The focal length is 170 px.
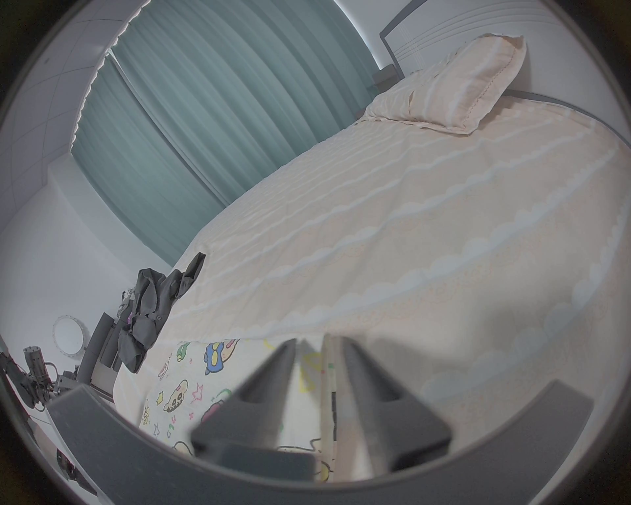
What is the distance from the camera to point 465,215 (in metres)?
0.121

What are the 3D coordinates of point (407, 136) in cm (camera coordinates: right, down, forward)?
(20.3, -25.7, 30.2)

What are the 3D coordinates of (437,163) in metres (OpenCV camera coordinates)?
(0.171, -0.125, 0.189)

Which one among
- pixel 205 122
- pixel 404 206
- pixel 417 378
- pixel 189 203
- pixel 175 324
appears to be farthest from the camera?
pixel 189 203

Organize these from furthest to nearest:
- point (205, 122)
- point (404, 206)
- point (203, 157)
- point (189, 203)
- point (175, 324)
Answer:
point (189, 203)
point (203, 157)
point (205, 122)
point (175, 324)
point (404, 206)

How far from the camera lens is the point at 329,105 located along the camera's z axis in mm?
1048

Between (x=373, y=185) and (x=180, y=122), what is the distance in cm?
176.1

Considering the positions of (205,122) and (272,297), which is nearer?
(272,297)

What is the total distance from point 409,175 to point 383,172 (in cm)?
5.2

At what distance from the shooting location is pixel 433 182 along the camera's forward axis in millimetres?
171

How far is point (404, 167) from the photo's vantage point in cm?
22.8

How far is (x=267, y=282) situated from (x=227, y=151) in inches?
59.65

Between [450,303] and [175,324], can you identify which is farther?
[175,324]

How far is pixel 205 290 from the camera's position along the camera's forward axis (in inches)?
13.29

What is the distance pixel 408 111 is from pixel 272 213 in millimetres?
460

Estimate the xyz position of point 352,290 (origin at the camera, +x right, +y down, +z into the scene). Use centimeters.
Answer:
(3.2, 3.2, 14.3)

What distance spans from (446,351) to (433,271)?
5.9cm

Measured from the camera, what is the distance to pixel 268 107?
1.023 meters

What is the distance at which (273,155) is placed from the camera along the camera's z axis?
1.277 metres

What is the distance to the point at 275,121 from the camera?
110.1cm

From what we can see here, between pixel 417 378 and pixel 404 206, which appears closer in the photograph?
pixel 417 378

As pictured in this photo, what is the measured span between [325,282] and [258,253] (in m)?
0.174

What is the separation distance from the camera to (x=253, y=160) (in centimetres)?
129.4
